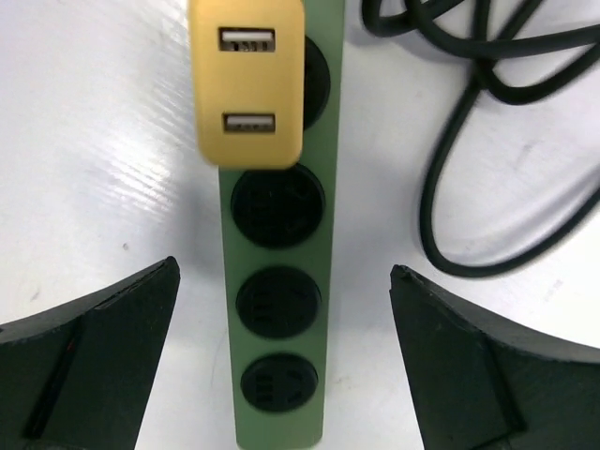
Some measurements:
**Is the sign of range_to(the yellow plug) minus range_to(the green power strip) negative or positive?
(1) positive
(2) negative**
(2)

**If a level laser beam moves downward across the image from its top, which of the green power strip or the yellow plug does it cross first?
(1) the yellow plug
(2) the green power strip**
(1)

